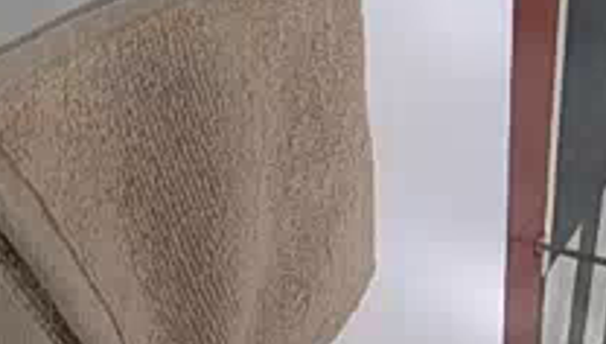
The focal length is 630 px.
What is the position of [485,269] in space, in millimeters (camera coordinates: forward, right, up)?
(548, 152, -84)

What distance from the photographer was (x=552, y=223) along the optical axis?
367.2 cm

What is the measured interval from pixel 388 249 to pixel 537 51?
8.853 ft

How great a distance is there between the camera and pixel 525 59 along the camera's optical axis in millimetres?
2804

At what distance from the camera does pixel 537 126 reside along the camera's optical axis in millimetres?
3109

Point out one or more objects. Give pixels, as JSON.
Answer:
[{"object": "towel", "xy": [196, 155]}]

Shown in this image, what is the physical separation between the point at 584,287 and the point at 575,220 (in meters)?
0.841

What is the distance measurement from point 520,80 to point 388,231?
2.562 m

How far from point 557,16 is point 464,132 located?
2806mm

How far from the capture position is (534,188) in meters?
3.284

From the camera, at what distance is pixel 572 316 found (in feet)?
14.887

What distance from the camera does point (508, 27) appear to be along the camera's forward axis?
47.6 centimetres

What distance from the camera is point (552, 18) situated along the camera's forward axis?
9.650 ft

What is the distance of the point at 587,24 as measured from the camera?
3.361 m

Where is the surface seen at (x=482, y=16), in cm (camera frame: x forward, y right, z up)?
(43.9, 11.5, 10.0)
